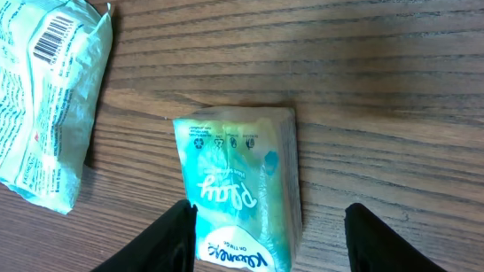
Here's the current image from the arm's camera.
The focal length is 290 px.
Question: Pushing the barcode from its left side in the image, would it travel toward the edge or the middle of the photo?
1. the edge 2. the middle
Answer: 2. the middle

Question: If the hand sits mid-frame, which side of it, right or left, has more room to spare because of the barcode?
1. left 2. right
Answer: 2. right

